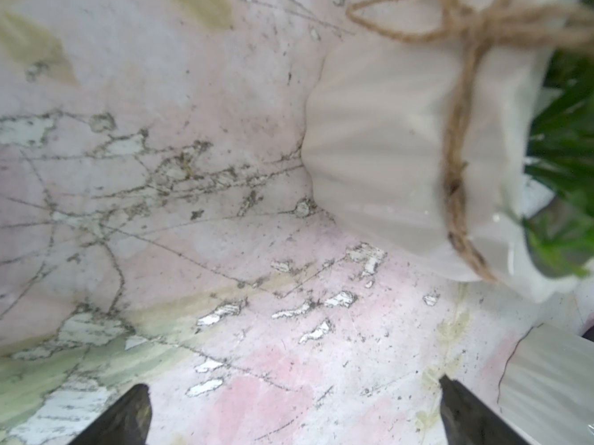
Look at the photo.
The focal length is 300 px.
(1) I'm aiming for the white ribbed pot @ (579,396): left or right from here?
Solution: Hmm, right.
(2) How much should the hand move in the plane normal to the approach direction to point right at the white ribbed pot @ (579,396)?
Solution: Move 20.4 centimetres to the right and 10.9 centimetres down.
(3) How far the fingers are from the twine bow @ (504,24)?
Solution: It's 10.4 centimetres.
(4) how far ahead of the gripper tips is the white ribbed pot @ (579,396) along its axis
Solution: The white ribbed pot @ (579,396): 8.0 centimetres.
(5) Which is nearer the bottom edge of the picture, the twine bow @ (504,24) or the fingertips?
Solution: The fingertips are closer to the bottom edge than the twine bow @ (504,24).
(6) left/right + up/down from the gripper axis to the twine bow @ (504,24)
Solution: The sideways and vertical offset from the gripper's axis to the twine bow @ (504,24) is 4.0 centimetres to the right and 9.5 centimetres up.
